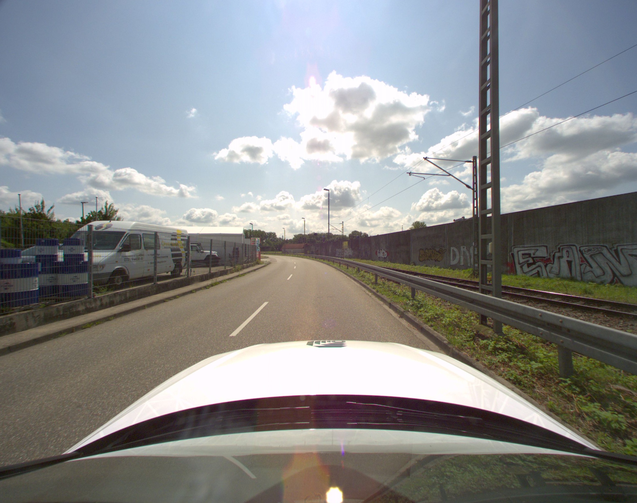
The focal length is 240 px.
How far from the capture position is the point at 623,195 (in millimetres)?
10356

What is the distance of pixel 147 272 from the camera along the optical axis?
9.66 metres

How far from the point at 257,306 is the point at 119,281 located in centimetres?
531

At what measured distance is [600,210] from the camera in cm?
1109

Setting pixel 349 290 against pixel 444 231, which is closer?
pixel 349 290

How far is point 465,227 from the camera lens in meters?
19.1

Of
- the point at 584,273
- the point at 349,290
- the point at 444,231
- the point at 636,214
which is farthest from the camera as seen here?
the point at 444,231

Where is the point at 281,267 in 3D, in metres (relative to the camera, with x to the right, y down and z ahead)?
(-3.91, 1.60, 22.56)

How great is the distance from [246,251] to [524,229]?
21.1m

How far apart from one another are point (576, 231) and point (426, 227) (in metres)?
12.6

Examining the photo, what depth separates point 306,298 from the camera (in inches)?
295

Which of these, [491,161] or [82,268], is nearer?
[491,161]

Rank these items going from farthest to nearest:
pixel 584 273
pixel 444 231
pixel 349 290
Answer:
pixel 444 231 → pixel 584 273 → pixel 349 290

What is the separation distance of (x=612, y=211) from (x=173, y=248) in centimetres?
1928

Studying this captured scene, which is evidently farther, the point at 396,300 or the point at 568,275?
the point at 568,275

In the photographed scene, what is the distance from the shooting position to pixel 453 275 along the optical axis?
51.7ft

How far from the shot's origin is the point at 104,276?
296 inches

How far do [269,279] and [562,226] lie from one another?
51.8ft

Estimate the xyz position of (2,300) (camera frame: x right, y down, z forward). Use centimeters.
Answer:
(-653, 102, 486)

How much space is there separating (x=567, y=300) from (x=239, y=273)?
16.0 m

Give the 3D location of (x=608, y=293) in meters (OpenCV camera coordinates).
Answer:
(10.14, 1.52, 8.47)

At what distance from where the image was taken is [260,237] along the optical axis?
3662 centimetres

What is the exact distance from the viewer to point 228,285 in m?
10.9
